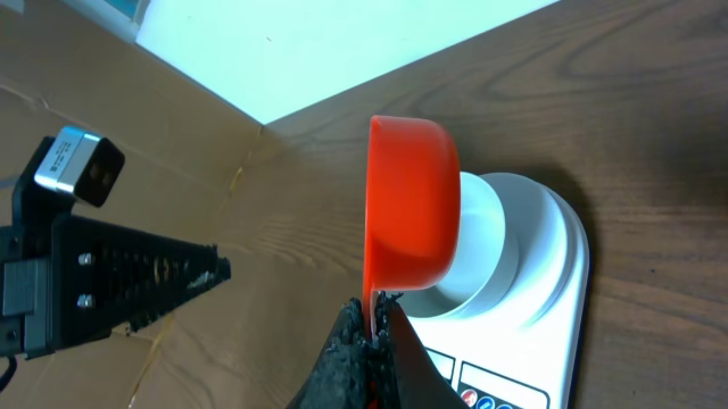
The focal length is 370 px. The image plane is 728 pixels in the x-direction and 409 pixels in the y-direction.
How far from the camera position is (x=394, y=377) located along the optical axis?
0.064 metres

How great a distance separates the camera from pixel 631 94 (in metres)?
0.304

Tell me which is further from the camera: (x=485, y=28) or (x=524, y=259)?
(x=485, y=28)

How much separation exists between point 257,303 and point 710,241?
556 millimetres

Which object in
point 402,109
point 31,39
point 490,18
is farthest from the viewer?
point 31,39

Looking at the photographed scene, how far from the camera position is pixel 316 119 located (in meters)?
0.769

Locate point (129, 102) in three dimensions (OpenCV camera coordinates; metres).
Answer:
(-0.523, -0.226, 0.828)

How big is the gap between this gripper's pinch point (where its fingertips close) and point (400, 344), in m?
0.025

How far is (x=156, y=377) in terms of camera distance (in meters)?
0.772

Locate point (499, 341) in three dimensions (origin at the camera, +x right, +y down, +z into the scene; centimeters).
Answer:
(10.2, 10.2, 26.9)

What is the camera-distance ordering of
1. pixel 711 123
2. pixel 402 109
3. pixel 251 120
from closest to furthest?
pixel 711 123 → pixel 402 109 → pixel 251 120

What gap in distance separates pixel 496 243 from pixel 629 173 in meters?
0.113

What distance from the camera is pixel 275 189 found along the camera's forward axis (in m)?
0.762

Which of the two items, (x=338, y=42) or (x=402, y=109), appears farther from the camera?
(x=338, y=42)

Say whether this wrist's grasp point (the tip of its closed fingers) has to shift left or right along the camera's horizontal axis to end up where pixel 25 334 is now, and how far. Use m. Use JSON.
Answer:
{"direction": "left", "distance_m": 0.159}

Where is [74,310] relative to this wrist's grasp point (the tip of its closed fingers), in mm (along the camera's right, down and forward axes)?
(-140, 18, 84)

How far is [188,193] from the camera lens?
900mm

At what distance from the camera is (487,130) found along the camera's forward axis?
1.329ft

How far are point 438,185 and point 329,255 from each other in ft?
1.424

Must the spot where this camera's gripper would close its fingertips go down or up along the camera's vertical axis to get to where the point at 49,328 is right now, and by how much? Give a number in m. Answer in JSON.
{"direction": "down", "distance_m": 0.025}

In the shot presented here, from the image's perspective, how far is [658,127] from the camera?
278 mm

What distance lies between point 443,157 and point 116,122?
92.5cm

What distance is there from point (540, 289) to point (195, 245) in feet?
0.730

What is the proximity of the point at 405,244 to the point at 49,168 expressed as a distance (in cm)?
23.6

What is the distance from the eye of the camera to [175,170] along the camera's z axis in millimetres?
884

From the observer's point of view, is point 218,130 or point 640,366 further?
point 218,130

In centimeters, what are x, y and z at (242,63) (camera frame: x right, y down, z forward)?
(-24.7, -29.3, 77.1)
